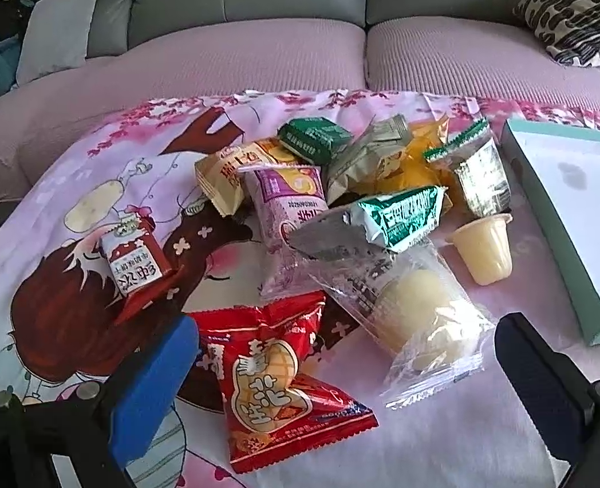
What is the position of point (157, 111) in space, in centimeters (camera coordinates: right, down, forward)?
(-20.1, -17.5, 43.1)

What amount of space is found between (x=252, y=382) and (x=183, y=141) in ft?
0.96

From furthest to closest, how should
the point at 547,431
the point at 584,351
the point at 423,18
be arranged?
1. the point at 423,18
2. the point at 584,351
3. the point at 547,431

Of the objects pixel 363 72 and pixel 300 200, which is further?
pixel 363 72

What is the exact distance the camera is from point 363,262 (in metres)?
0.18

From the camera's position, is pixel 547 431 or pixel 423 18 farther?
pixel 423 18

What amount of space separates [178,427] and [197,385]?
27mm

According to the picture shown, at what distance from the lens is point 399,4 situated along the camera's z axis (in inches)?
30.61

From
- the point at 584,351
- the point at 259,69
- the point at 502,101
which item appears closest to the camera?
the point at 584,351

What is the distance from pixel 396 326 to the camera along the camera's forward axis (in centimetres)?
16.3

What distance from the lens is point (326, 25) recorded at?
2.482 ft

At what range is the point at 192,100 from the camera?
1.469 feet

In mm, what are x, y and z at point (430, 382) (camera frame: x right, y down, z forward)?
(62, 70, 156)

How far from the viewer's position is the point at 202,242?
0.26m

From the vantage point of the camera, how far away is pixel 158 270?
0.22 meters

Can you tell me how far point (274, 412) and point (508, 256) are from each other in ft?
0.54

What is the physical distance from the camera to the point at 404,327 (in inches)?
6.26

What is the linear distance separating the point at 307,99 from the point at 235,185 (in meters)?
0.21

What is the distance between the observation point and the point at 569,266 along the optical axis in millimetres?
176

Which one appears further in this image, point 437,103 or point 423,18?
point 423,18

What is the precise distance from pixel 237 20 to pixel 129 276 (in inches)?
35.65

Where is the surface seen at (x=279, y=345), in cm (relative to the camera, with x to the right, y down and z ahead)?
(-0.9, 4.3, 14.5)

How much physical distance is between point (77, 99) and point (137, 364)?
76.7 centimetres
